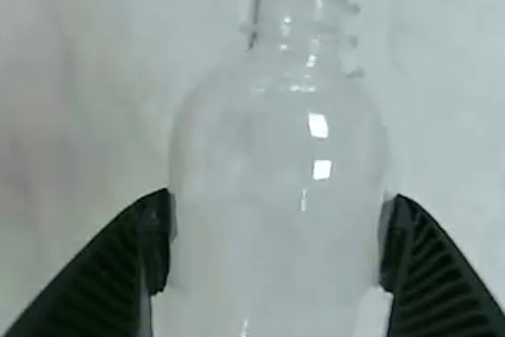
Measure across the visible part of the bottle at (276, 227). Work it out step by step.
Real size ≈ 4.5 cm
Endpoints: (176, 222), (377, 233)
Apparent size = √((377 - 176)² + (233 - 222)²) = 201 px
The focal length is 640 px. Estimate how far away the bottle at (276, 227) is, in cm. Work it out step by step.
Depth = focal length × real size / apparent size = 640 × 4.5 / 201 = 14.3 cm
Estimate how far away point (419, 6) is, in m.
0.249
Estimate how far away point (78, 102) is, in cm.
23.3
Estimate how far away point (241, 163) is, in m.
0.138
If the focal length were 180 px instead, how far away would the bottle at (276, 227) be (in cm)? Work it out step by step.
Depth = focal length × real size / apparent size = 180 × 4.5 / 201 = 4.0 cm
